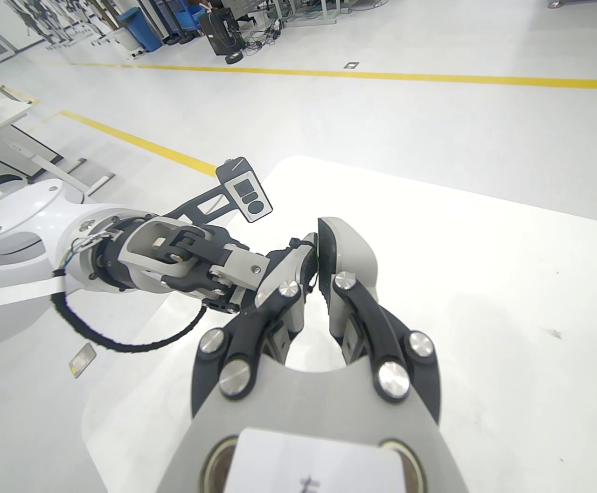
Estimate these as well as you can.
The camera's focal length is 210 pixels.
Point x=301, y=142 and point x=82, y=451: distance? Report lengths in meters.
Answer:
2.07 m
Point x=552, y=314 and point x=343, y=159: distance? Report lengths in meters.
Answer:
1.33 m
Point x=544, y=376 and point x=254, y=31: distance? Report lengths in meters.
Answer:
4.46 m
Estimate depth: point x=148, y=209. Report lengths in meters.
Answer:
1.61 m
